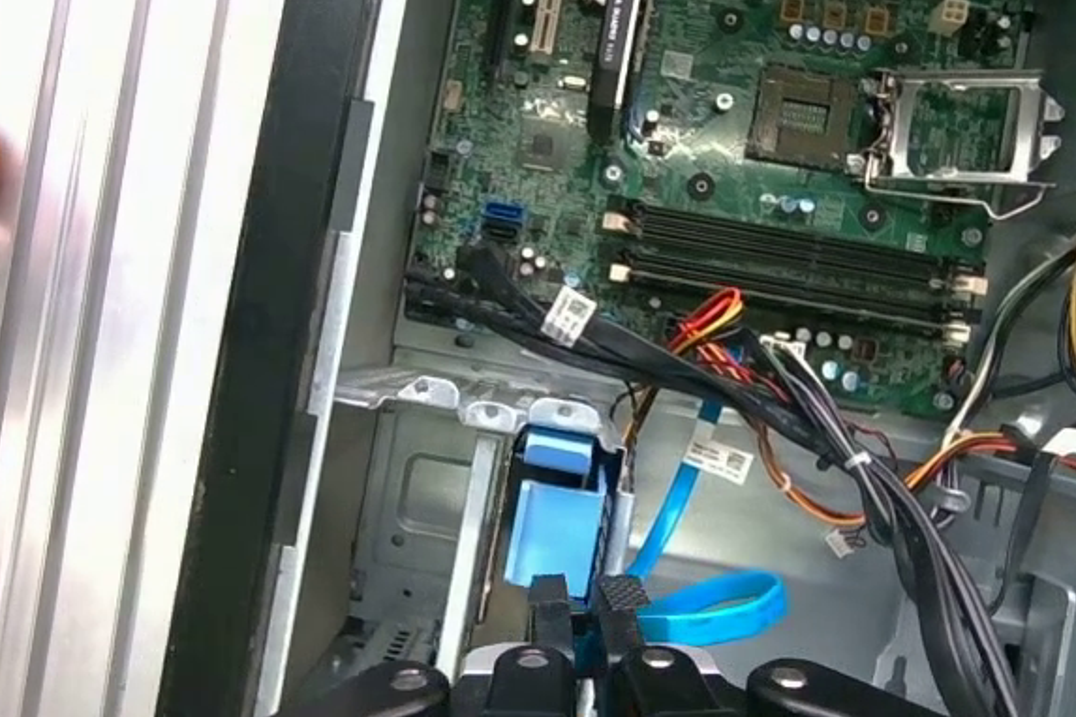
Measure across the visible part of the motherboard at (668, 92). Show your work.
Physical size ≈ 24.4 cm
Edges: (449, 55), (1017, 153)
Size in the image = √((1017 − 449)² + (153 − 55)²) = 576 px
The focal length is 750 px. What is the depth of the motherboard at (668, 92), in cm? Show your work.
Depth = focal length × physical size / size in the image = 750 × 24.4 / 576 = 31.8 cm
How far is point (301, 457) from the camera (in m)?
0.18
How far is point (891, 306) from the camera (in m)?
0.31
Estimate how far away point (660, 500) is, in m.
0.34
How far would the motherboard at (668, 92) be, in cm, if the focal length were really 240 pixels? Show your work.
Depth = focal length × physical size / size in the image = 240 × 24.4 / 576 = 10.2 cm
